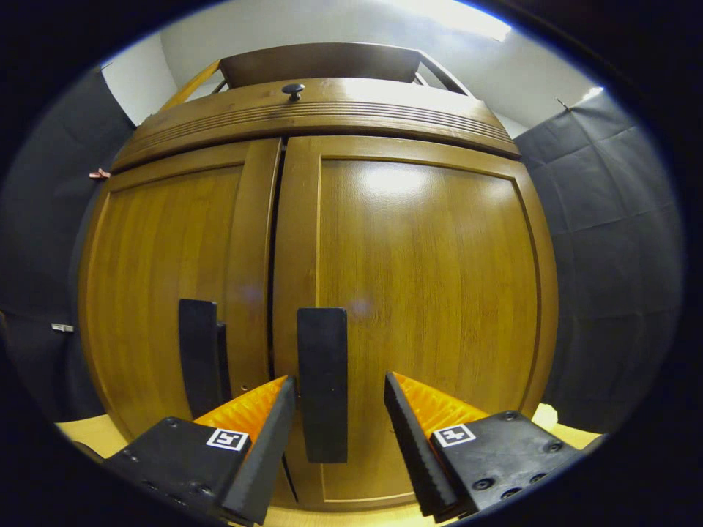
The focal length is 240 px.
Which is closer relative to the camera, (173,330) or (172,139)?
(173,330)

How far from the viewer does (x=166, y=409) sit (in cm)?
13.5

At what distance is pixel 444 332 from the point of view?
16.9 centimetres

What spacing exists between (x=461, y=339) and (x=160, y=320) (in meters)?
0.264

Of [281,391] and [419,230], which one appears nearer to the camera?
[281,391]

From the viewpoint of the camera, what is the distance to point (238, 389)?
148 millimetres

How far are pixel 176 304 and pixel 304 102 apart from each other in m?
0.290

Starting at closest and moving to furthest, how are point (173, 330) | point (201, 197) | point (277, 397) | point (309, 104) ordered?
point (277, 397), point (173, 330), point (201, 197), point (309, 104)

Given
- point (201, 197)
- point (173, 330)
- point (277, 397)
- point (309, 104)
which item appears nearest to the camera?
point (277, 397)

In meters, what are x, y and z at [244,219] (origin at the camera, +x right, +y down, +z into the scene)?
(-0.088, -0.043, 0.179)

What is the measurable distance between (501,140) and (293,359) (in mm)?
373

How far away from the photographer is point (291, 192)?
186mm

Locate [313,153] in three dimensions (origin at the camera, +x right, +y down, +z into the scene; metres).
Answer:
(-0.034, -0.118, 0.198)

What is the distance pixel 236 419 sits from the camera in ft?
0.268

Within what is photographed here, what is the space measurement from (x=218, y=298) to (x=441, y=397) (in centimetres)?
17.5

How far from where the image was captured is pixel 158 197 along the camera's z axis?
7.25 inches

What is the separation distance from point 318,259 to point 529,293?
204 mm

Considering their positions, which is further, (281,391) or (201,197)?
(201,197)

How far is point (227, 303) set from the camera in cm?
16.3

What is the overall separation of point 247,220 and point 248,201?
21 millimetres

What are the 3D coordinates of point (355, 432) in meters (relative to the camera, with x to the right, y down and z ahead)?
(0.006, 0.159, 0.148)

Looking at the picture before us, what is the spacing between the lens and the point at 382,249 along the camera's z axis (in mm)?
181

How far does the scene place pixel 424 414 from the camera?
90mm
